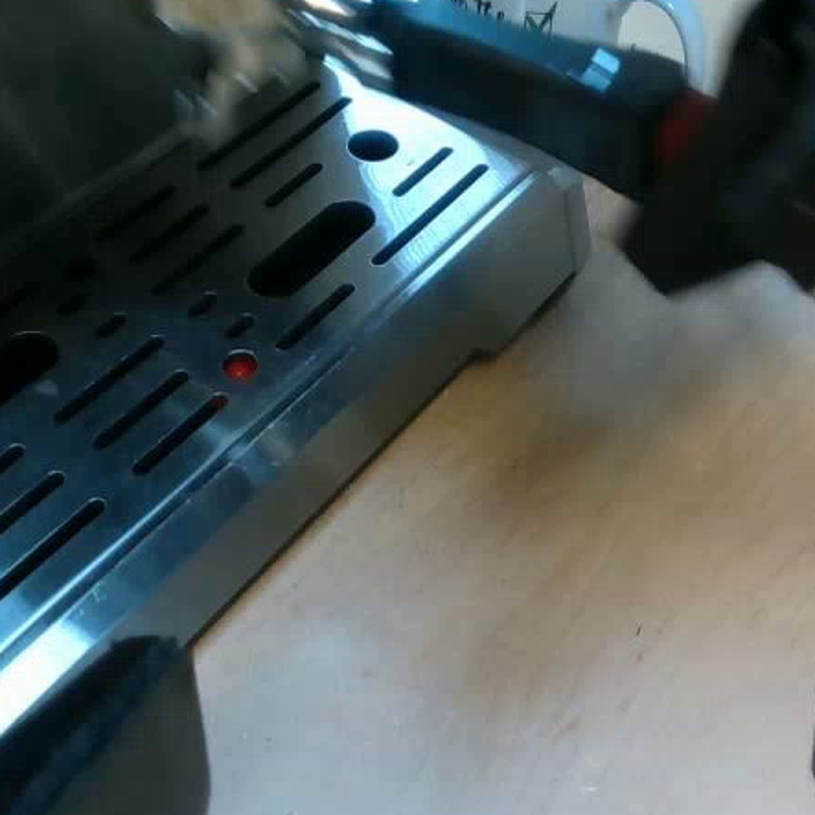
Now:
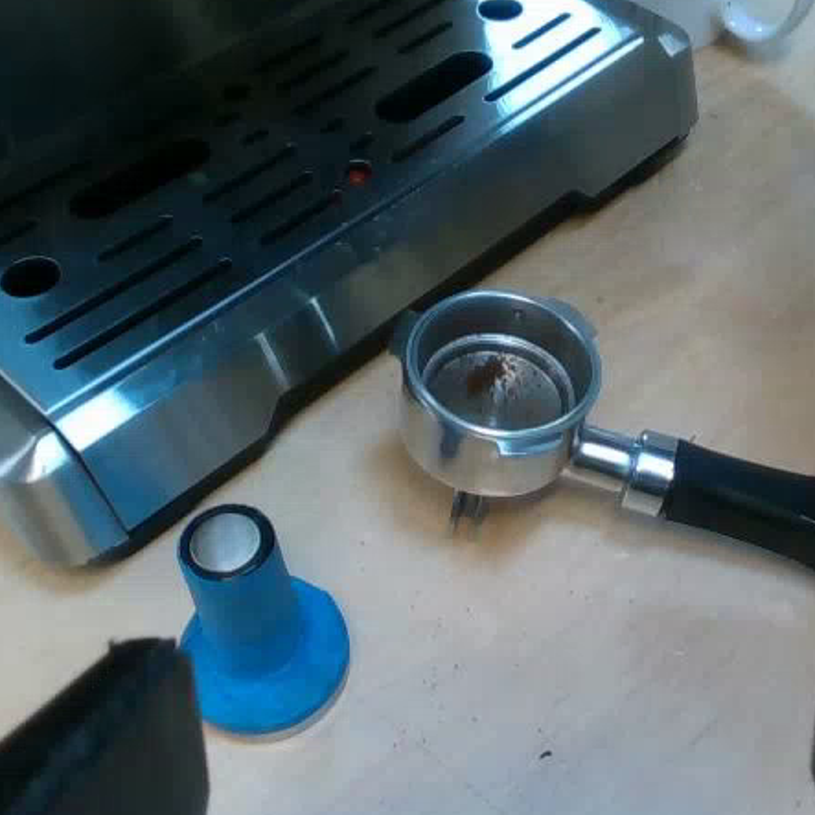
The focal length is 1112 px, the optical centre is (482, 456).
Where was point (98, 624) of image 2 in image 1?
out of view
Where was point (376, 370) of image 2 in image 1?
[277, 580]
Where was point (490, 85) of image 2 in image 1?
[375, 244]
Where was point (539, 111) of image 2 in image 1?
[435, 274]
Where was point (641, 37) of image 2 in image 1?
[530, 175]
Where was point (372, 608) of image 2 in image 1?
out of view
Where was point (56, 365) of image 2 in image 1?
out of view
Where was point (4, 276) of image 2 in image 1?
out of view
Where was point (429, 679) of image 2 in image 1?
out of view
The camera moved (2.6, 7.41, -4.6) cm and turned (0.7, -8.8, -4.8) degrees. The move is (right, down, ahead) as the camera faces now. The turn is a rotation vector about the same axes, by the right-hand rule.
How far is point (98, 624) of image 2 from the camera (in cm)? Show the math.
In image 1: out of view, so can't triangulate
Depth by eye ≈ 35.0 cm
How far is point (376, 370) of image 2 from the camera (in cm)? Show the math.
In image 1: (277, 580)
Lens distortion: small
Without the rotation = (277, 580) rotated by (-0.7, 8.8, 4.8) degrees = (440, 581)
Disparity in y = 581 - 370 = 211 px
Pixels from centre = 581 - 456 = 125 px
Depth = (focal length · move down - pixels from centre · move ahead) / disparity = (1112 · 7.41 - 125 · (-4.6)) / 211 = (8239.92 - (-575)) / 211 = 8814.92 / 211 = 41.8 cm
